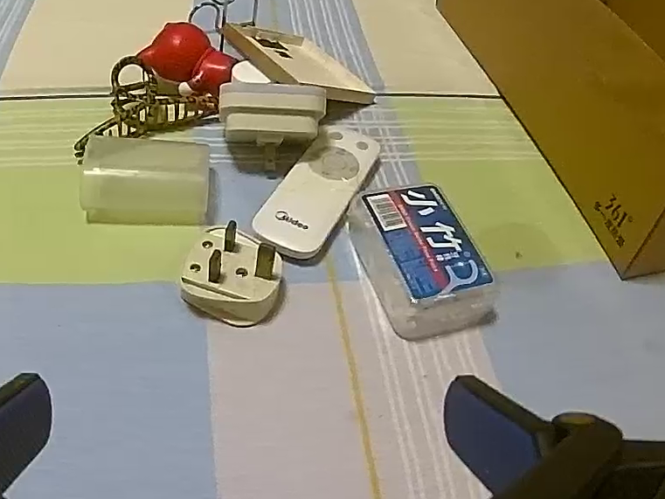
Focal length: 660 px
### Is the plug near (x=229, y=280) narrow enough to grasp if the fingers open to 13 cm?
yes

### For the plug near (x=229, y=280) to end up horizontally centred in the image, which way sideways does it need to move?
right

